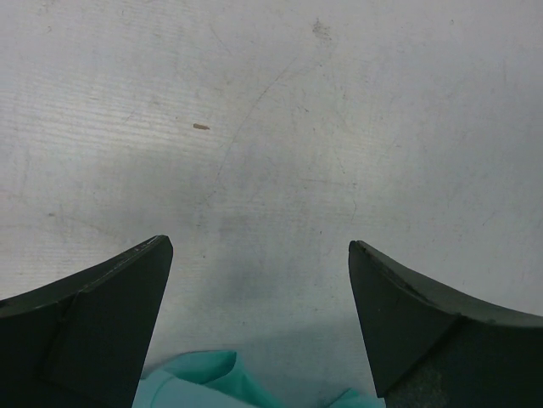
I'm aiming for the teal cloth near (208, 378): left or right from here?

Left

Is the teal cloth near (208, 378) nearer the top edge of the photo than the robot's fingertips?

No

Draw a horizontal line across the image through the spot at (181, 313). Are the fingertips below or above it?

Above

